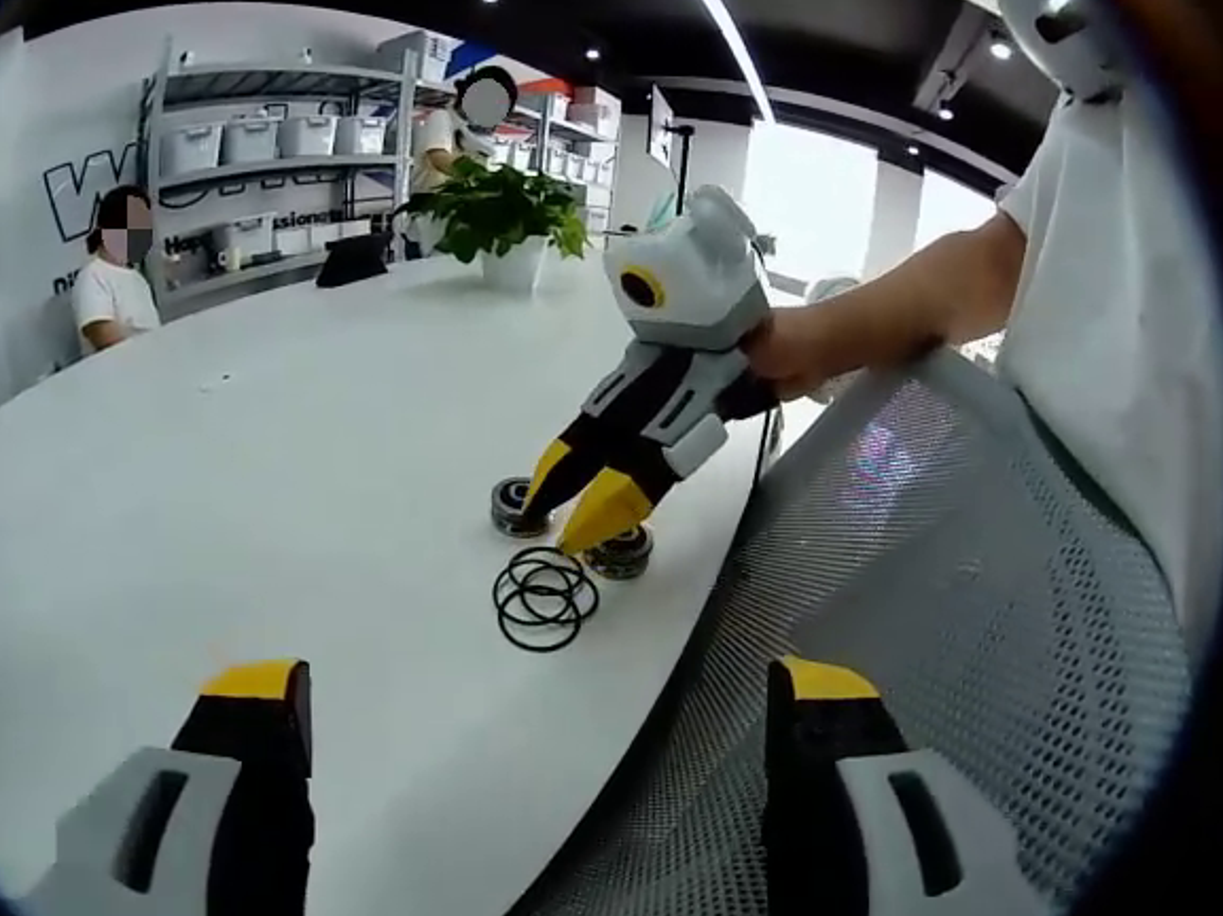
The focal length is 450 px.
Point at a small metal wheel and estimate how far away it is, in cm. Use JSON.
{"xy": [509, 492], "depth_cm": 29.0}
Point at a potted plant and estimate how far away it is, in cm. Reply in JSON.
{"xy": [505, 213], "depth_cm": 81.8}
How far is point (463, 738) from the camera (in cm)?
16.7
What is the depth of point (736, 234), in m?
0.187
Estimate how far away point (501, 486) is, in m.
0.292
